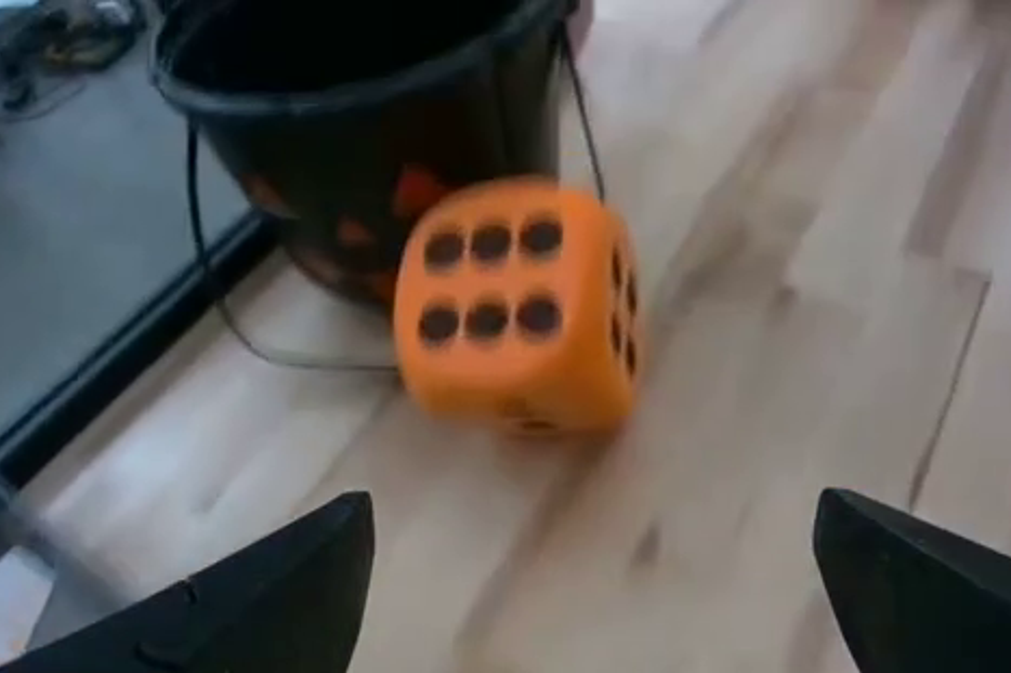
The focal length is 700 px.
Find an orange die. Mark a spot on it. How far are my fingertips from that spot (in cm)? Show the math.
Where the fingertips would meet: at (600, 519), depth ~ 11.0 cm
Orange die: at (518, 306), depth ~ 24.1 cm
Ahead = object depth - fingertip depth = 24.1 - 11.0 = 13.1 cm
Right of the fingertips ~ -1.6 cm
Down from the fingertips ~ -5.0 cm
Distance = sqrt(ahead**2 + right**2 + down**2) = sqrt(13.1**2 + (-1.6)**2 + (-5.0)**2) = 14.1 cm
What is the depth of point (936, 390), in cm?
29.8
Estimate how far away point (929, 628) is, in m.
0.08
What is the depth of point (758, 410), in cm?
30.5
